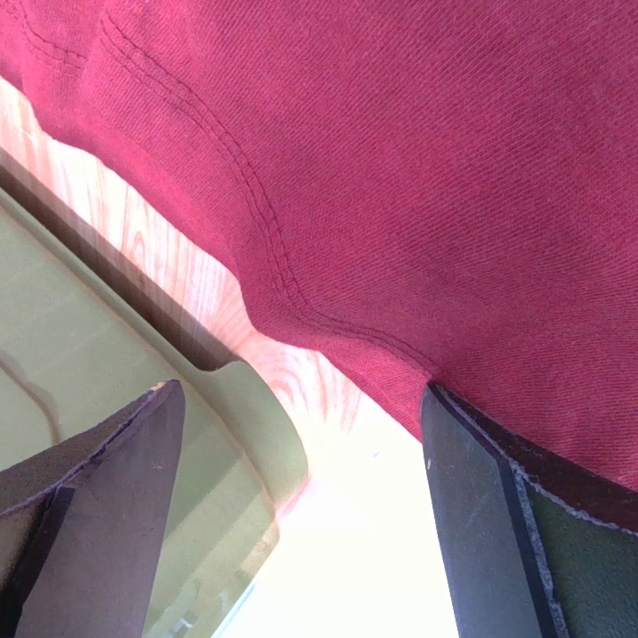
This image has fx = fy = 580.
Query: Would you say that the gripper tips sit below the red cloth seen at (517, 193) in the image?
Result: yes
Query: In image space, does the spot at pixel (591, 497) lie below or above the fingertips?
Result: below
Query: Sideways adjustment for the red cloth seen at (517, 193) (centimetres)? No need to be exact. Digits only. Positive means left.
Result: -4
